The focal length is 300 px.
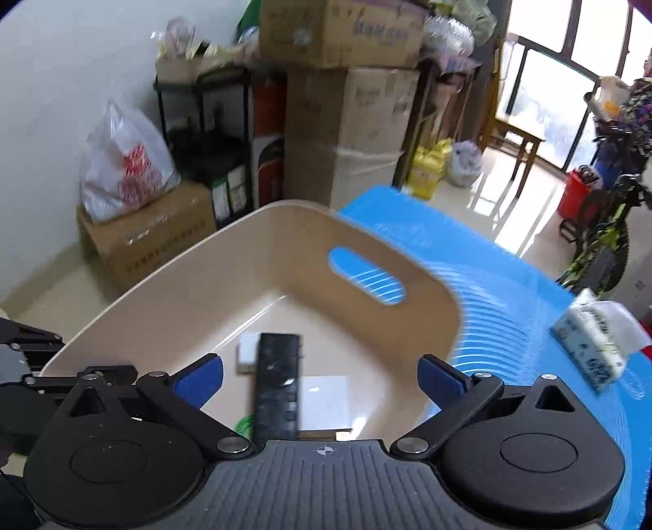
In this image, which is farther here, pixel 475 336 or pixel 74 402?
pixel 475 336

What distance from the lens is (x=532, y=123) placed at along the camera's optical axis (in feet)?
6.619

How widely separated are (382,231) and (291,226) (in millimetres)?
201

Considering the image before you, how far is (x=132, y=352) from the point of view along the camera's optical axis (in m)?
0.212

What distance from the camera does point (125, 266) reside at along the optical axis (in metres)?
0.740

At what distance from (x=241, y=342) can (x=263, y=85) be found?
87.9cm

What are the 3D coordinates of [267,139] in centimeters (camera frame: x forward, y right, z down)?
(95.4, -19.7, -51.2)

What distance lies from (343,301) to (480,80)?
187.4cm

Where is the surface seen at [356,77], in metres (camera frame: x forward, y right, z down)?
(0.673, 0.085, -0.564)

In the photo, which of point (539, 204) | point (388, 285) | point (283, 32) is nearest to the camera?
point (388, 285)

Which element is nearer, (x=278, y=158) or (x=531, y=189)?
(x=278, y=158)

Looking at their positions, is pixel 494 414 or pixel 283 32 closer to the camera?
pixel 494 414

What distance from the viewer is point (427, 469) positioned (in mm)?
50

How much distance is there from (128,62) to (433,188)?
138.3 centimetres

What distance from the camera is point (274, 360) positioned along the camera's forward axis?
0.255 meters

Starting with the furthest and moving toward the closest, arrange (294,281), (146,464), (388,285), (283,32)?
(283,32) → (388,285) → (294,281) → (146,464)

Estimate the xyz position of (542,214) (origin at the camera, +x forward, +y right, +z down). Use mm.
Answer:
(1540, 1388, -467)

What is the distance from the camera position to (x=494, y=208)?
4.798 feet

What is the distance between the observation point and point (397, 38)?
66.8 cm

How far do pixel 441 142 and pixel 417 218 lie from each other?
1182mm

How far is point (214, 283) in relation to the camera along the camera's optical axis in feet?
0.864

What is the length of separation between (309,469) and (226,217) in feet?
3.678

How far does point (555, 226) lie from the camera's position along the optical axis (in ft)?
4.828
